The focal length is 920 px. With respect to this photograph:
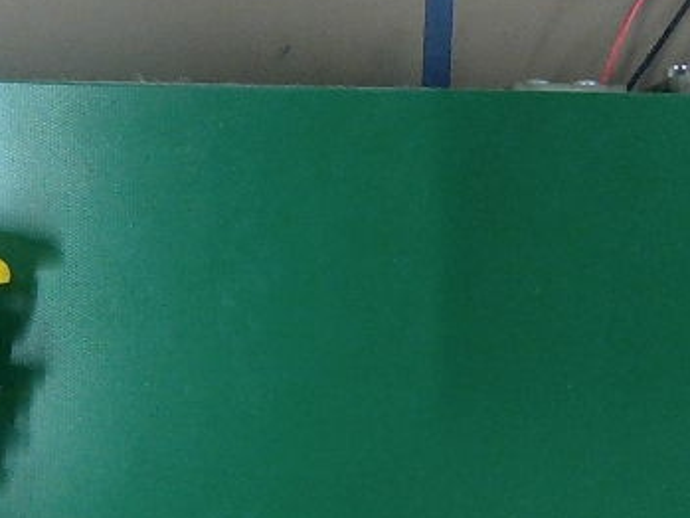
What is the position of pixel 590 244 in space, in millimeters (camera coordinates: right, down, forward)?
(71, -4, 274)

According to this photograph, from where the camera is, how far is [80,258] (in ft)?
0.89

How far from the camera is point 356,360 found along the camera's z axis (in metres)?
0.27

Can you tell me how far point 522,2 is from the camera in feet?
1.13

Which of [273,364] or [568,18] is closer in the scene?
[273,364]

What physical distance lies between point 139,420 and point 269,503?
0.05 metres

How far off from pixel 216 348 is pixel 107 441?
44 millimetres

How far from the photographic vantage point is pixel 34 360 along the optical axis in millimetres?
272

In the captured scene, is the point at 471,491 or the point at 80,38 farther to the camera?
the point at 80,38

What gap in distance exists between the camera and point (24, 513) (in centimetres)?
27.1

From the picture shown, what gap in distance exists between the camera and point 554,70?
1.130 ft

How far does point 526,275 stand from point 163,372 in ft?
0.37

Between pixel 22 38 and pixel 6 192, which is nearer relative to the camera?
pixel 6 192

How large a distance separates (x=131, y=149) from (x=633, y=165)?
5.74 inches

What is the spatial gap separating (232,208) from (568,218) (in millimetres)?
98

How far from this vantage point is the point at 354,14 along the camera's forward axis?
0.34 meters

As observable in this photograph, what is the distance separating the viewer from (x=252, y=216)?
10.70 inches

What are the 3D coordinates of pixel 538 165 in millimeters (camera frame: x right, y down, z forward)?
(56, -27, 272)

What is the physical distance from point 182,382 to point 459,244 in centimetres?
9.2

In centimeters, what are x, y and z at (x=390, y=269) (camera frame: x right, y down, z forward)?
(1.3, 0.3, 27.3)

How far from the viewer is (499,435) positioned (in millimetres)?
273
